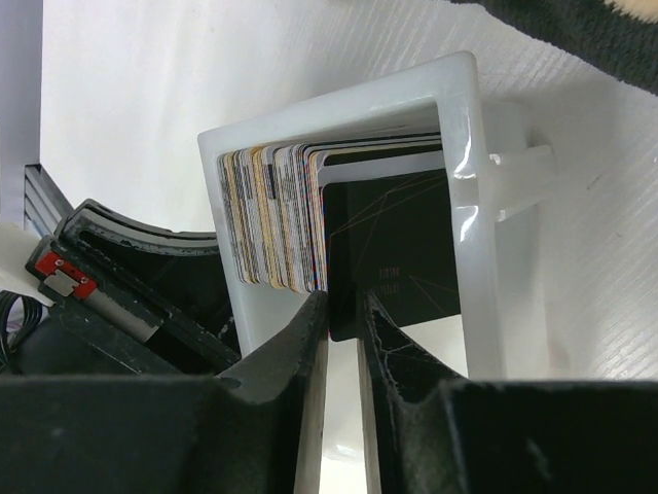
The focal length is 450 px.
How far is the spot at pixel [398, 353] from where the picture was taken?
Roughly 0.090 m
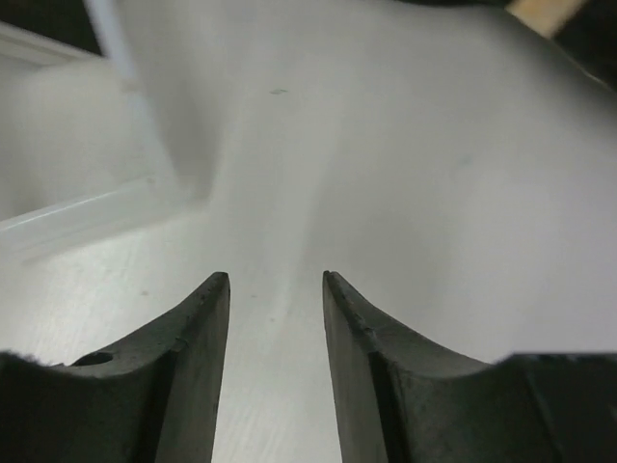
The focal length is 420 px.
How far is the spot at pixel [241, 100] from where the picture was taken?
Roughly 0.273 m
